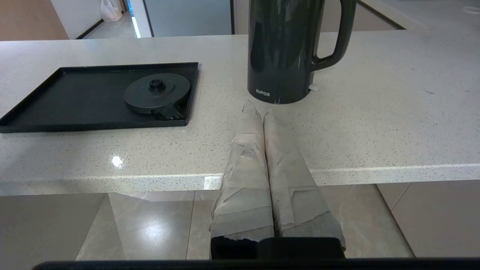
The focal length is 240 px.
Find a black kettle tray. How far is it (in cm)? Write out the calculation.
Pixel: (75, 102)
Edge pixels: (21, 101), (193, 94)
Span in pixels = √((193 - 21)² + (101 - 94)²) = 172 px
Real span ≈ 33.6 cm
Distance = focal length · real span / span in pixels = 240 · 33.6 / 172 = 46.9 cm
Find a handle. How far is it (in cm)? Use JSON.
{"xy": [320, 63], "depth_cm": 44.3}
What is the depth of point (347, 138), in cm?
41.3
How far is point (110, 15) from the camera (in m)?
3.83
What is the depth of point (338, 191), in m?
1.33
